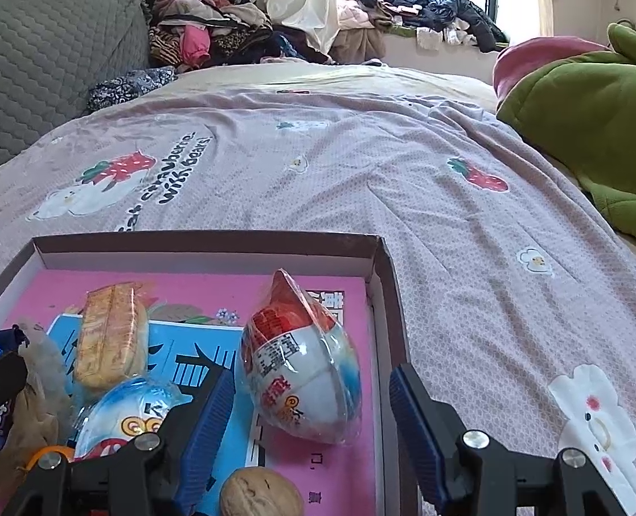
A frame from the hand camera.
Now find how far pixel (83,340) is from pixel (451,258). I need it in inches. 10.0 in.
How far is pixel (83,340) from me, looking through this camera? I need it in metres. 0.156 m.
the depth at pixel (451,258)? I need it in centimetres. 25.4 cm.
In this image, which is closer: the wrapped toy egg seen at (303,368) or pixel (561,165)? The wrapped toy egg seen at (303,368).
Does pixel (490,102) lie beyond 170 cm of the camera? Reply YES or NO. NO.
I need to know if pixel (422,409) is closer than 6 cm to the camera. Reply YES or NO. NO.
